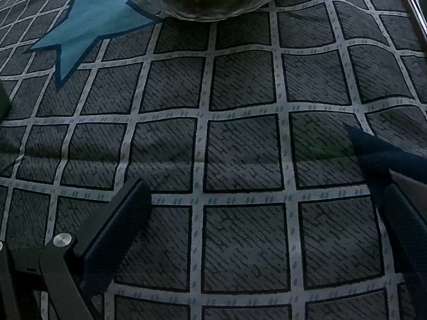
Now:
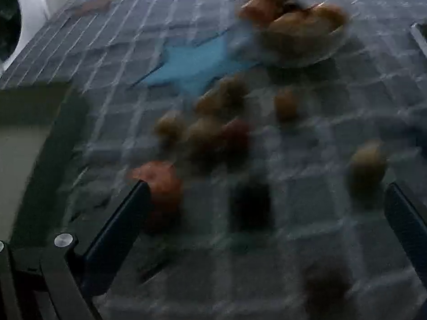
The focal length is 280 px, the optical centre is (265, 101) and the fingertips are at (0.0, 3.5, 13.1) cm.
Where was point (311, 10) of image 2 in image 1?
out of view
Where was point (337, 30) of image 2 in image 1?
out of view
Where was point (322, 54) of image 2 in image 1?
[243, 2]
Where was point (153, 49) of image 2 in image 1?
[64, 1]
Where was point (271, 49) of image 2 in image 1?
out of view
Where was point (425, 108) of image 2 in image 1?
[400, 108]
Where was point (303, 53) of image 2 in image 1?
[209, 0]
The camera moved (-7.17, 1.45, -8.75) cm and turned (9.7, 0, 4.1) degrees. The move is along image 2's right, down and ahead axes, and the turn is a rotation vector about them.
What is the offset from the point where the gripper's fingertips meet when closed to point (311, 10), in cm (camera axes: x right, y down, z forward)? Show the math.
Match in image 1: out of view, so can't triangulate
Depth: about 26.5 cm
Right of the camera: about 4.6 cm
Down from the camera: about -9.1 cm
From the fingertips = (right, down, depth) - fingertips = (4.6, -9.1, 26.5) - (0.0, 3.5, 13.1) = (4.6, -12.6, 13.4) cm
Between the fingers? no
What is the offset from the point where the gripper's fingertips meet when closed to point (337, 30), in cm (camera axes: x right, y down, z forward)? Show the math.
Match in image 1: out of view, so can't triangulate
Depth: about 24.2 cm
Right of the camera: about 6.5 cm
Down from the camera: about -6.4 cm
From the fingertips = (right, down, depth) - fingertips = (6.5, -6.4, 24.2) - (0.0, 3.5, 13.1) = (6.5, -9.9, 11.1) cm
Between the fingers? no
